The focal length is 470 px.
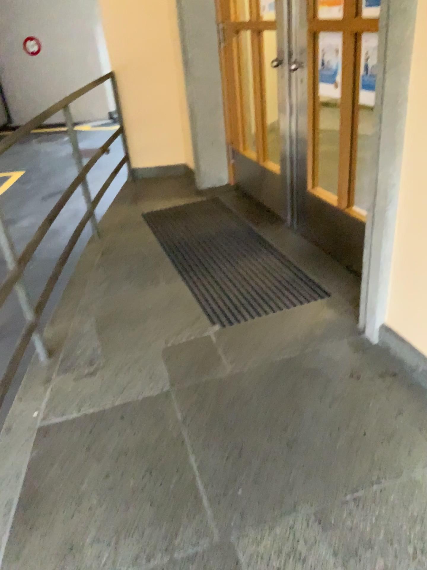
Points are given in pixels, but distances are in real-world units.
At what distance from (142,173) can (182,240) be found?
1561mm

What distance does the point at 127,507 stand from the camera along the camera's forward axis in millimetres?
1486

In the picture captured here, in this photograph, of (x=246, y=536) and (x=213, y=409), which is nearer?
(x=246, y=536)

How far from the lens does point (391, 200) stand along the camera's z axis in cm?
174

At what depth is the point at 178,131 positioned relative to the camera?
4.34 metres

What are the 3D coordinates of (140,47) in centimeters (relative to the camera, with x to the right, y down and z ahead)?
(-62, -197, 403)

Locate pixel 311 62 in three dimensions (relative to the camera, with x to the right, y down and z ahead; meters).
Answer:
(0.53, -1.16, 2.54)

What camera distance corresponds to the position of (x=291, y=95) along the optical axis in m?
2.72

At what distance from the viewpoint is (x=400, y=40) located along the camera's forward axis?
1.52 meters

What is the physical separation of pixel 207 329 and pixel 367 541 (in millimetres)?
1165

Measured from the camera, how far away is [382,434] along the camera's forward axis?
163 cm

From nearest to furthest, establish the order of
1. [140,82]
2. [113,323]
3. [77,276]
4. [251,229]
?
[113,323] → [77,276] → [251,229] → [140,82]

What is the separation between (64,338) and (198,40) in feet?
8.29

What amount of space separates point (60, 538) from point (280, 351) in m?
1.10

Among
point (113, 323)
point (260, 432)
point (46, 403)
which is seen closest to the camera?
point (260, 432)

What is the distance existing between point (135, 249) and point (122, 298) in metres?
0.62

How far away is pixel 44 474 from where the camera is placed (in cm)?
163

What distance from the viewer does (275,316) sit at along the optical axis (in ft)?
7.59

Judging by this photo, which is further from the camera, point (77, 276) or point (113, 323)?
point (77, 276)

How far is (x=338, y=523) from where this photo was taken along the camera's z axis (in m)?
1.37

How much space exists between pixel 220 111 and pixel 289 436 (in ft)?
9.31

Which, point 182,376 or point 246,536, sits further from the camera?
point 182,376

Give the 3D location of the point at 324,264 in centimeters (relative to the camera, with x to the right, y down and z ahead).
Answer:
(64, -8, 271)
